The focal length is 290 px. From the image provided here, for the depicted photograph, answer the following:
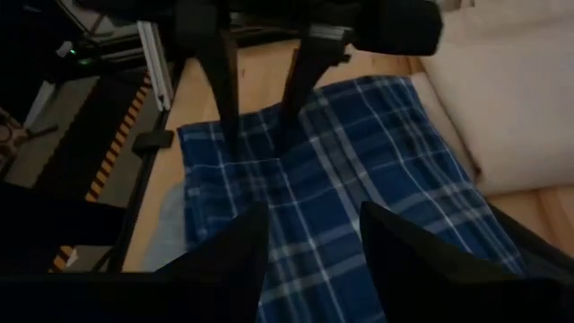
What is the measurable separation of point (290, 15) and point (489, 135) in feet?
0.684

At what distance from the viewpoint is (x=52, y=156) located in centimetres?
163.4

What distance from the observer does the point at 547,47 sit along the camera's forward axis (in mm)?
286

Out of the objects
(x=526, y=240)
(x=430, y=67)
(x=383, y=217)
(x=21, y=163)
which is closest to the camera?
(x=383, y=217)

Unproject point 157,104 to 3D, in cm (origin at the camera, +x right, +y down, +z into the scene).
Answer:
(-19.3, -8.6, 43.3)

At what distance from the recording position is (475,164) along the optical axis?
257 mm

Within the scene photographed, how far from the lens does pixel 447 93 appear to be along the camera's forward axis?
0.292 m

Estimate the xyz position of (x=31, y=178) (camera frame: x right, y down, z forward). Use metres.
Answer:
(-1.395, 0.085, 1.583)

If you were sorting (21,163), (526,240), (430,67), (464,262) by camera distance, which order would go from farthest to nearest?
(21,163), (430,67), (526,240), (464,262)

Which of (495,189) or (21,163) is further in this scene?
(21,163)

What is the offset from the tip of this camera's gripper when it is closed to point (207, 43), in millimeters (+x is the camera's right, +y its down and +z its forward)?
(-54, -84, 51)

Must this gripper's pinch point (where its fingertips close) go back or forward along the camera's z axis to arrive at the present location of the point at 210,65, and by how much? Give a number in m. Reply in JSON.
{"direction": "forward", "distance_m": 0.059}

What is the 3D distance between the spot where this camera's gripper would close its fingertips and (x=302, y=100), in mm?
94

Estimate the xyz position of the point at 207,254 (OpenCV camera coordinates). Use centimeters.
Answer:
(-1.8, 2.1, 6.6)

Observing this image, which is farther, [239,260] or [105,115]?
[105,115]

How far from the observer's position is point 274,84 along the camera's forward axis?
1.316ft

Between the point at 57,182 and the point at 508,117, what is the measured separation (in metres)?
1.894

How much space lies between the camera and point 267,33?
1.443ft

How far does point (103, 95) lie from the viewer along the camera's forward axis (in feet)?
5.966

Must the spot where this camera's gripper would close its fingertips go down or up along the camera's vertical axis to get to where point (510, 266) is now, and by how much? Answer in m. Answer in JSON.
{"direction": "down", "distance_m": 0.040}

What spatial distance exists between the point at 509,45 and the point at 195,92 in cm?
38.8

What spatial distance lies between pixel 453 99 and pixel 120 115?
180.7 cm

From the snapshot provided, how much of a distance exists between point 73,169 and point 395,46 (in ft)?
6.034

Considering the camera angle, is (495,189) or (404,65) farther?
(404,65)

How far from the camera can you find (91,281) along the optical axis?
0.116 feet

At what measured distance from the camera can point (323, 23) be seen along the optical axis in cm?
16.0

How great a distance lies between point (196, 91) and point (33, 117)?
6.528 feet
